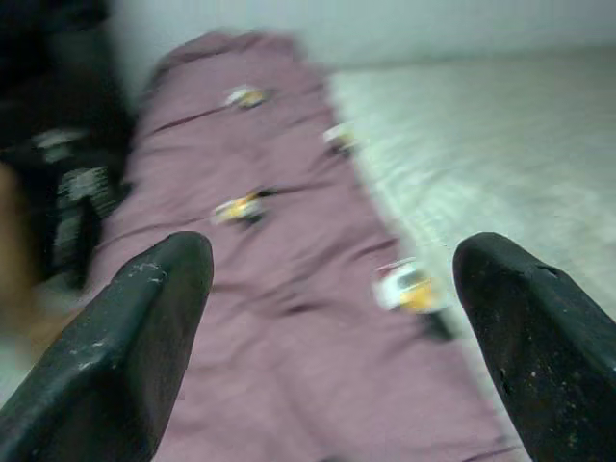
farther item, the spot at (160, 127) vs the spot at (293, 314): the spot at (160, 127)
farther item, the spot at (7, 224) vs the spot at (230, 102): the spot at (230, 102)
farther item, the spot at (550, 395) vs the spot at (322, 367): the spot at (322, 367)
the spot at (417, 303) camera distance: 49.9 cm
